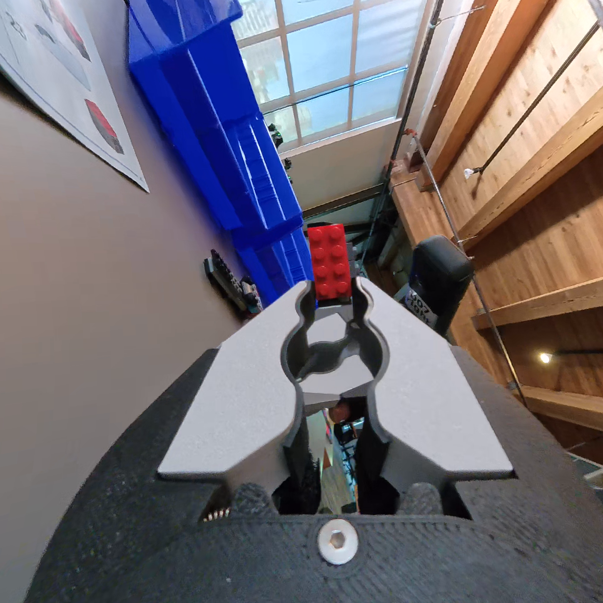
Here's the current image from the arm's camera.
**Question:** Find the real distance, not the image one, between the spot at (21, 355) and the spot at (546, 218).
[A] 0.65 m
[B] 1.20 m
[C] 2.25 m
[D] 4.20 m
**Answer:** D

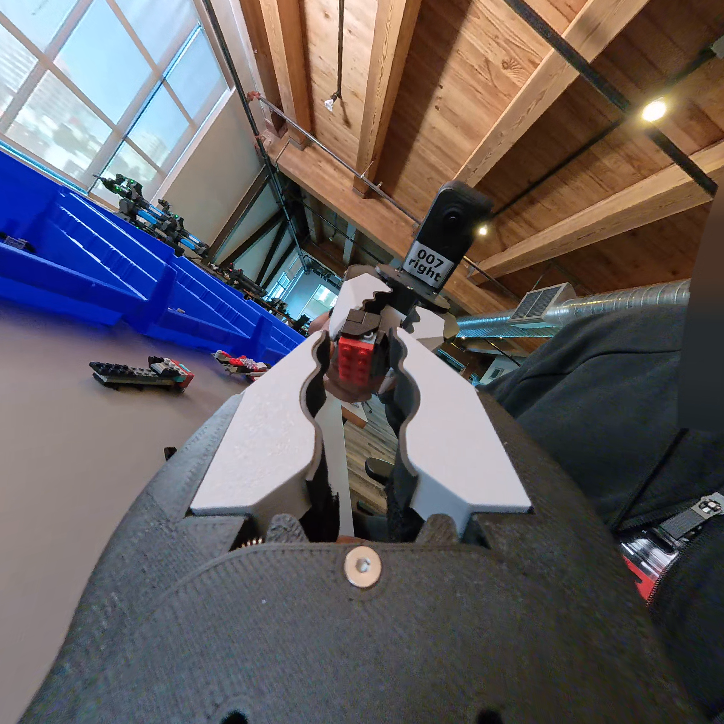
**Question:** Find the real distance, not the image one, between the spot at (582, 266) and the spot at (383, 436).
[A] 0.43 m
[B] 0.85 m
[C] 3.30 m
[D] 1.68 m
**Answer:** C

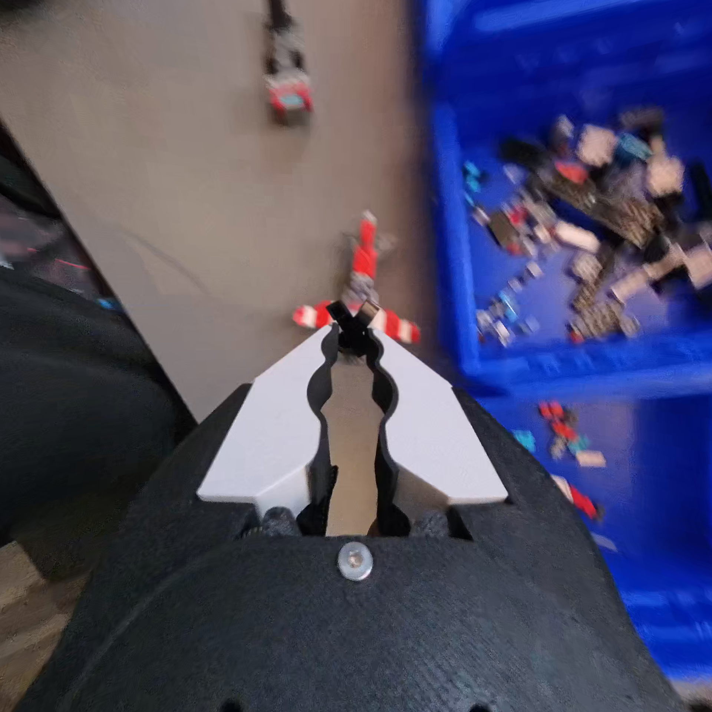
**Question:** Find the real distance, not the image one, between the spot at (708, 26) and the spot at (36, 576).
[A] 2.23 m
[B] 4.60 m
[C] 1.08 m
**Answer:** A

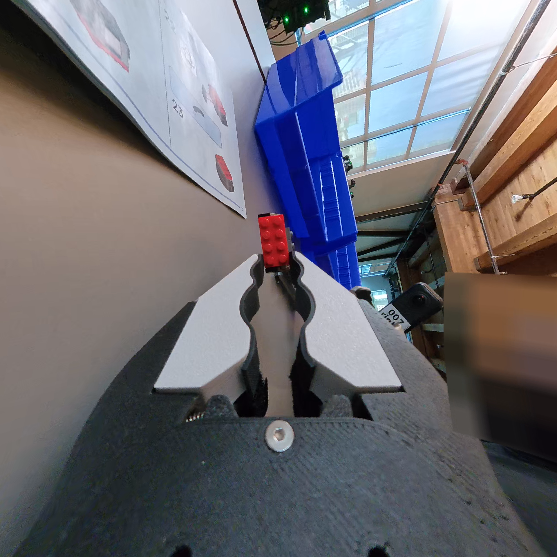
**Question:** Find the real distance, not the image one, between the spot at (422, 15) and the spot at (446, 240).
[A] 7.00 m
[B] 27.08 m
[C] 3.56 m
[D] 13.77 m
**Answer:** C

